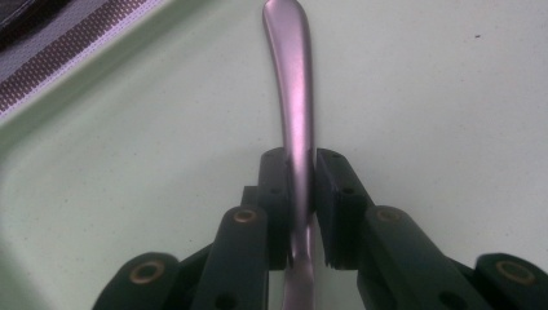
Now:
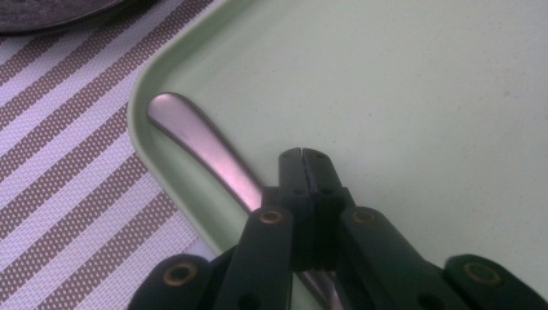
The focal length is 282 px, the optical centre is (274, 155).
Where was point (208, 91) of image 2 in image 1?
[58, 171]
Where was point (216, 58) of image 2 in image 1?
[69, 133]
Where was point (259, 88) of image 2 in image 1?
[115, 172]
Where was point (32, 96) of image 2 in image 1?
out of view
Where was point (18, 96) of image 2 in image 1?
out of view
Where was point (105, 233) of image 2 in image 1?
out of view
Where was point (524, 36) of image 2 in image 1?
[394, 135]
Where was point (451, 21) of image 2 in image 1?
[328, 110]
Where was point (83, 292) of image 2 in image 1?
out of view
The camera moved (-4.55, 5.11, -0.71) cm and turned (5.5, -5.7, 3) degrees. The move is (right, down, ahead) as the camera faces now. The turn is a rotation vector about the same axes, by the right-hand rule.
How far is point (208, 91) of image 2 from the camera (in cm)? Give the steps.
In image 1: (58, 171)
Lens distortion: small
Corrected for the turn = (58, 171) rotated by (-5.5, 5.7, -3) degrees = (99, 206)
Parallax in y = 206 - 91 = 115 px
Pixels from centre = 206 - 155 = 51 px
Depth = (focal length · move down - pixels from centre · move ahead) / parallax = (282 · 5.11 - 51 · (-0.71)) / 115 = (1441.02 - (-36.21)) / 115 = 1477.23 / 115 = 12.8 cm
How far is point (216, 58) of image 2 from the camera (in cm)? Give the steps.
In image 1: (69, 133)
Lens distortion: small
Corrected for the turn = (69, 133) rotated by (-5.5, 5.7, -3) degrees = (109, 170)
Parallax in y = 170 - 58 = 112 px
Pixels from centre = 170 - 155 = 15 px
Depth = (focal length · move down - pixels from centre · move ahead) / parallax = (282 · 5.11 - 15 · (-0.71)) / 112 = (1441.02 - (-10.65)) / 112 = 1451.67 / 112 = 13.0 cm
